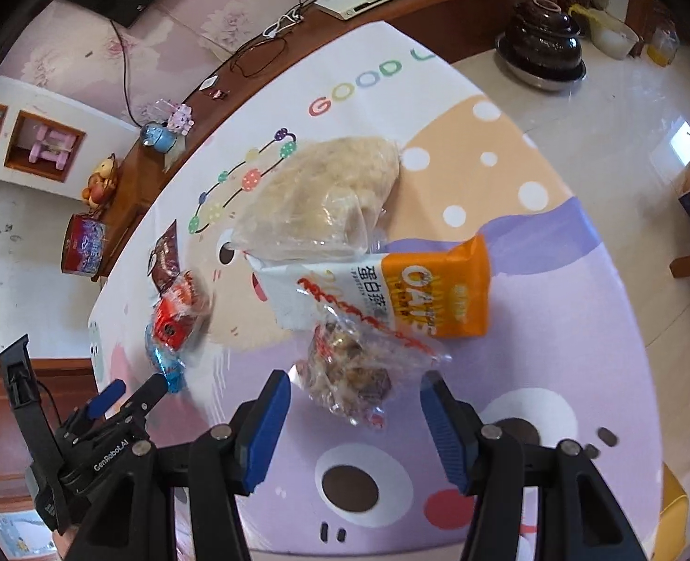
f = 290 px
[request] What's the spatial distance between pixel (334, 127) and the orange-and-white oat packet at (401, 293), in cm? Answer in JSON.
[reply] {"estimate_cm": 13.7}
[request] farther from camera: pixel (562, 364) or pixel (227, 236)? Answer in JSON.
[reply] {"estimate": "pixel (227, 236)"}
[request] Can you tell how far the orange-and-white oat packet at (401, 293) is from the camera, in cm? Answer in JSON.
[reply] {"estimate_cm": 11.8}
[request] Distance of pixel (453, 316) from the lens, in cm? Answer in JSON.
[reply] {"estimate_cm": 11.5}
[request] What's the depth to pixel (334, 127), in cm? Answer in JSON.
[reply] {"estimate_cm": 18.4}
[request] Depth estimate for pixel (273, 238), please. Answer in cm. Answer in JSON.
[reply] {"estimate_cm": 11.5}
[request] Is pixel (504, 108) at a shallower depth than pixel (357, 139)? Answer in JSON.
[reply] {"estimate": false}
